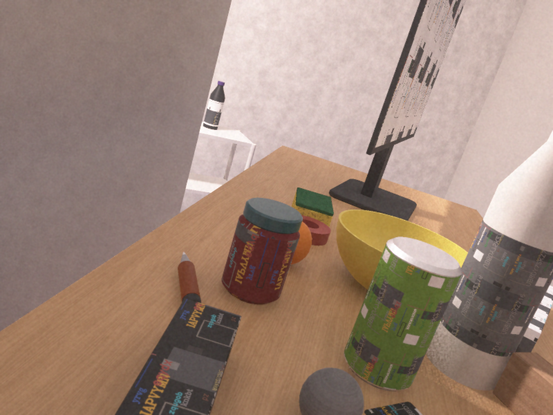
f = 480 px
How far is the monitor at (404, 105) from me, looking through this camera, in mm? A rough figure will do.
895
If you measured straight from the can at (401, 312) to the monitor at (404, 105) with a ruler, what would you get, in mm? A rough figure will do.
587
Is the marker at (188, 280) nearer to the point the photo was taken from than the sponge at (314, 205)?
yes
